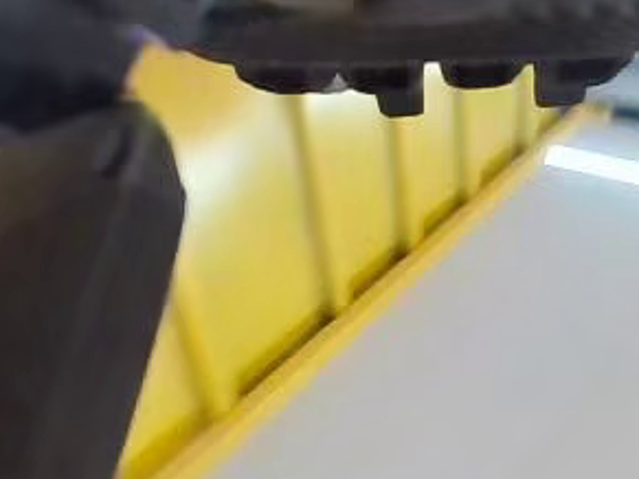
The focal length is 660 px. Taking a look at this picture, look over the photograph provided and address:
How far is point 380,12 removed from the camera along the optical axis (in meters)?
0.071

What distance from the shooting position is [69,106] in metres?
0.063

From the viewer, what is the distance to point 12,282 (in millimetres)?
55

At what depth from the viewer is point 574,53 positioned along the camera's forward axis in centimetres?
8.0

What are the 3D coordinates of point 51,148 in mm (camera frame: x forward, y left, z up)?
(58, 23, 8)

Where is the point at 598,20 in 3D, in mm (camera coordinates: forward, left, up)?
(68, -30, 23)

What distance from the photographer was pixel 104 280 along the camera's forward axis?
0.065 m

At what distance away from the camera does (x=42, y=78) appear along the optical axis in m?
0.062

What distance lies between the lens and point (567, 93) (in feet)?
0.338

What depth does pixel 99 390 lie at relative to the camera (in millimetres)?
69

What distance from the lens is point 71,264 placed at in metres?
0.061
